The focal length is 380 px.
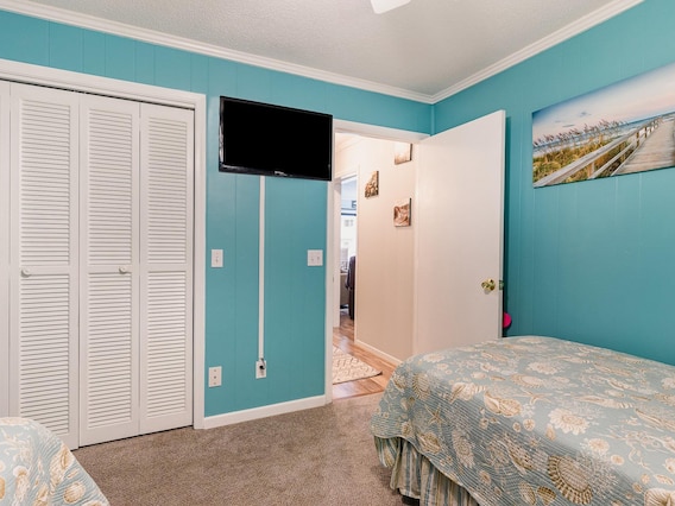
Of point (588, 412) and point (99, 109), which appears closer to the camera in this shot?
point (588, 412)

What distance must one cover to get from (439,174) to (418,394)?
5.99 feet

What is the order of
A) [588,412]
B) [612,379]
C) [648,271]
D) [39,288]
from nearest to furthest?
[588,412]
[612,379]
[648,271]
[39,288]

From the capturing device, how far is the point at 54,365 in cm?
211

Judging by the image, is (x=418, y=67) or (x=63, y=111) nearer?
(x=63, y=111)

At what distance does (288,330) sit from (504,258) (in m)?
1.57

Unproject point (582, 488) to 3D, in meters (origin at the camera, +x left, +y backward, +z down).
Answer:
(-0.62, -0.94, 0.59)

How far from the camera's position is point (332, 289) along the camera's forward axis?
9.21ft

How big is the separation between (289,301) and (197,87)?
1.50 m

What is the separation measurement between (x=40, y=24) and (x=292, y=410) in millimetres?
2719

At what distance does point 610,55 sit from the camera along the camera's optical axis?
1.92m

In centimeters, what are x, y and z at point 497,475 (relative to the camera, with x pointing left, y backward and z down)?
(-50, -117, 70)

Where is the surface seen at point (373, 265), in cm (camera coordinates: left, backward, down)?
(-40, -412, 14)

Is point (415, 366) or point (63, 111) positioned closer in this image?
point (415, 366)

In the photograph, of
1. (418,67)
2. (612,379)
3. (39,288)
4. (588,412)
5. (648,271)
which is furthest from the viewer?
(418,67)

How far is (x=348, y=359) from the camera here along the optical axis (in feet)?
12.6

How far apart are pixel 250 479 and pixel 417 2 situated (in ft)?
8.31

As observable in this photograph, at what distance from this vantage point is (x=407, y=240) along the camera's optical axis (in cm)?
353

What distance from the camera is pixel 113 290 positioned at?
2.22m

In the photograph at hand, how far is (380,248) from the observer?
3.97 meters

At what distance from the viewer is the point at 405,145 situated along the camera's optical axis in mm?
3488

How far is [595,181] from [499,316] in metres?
0.93

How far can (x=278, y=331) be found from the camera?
262 centimetres
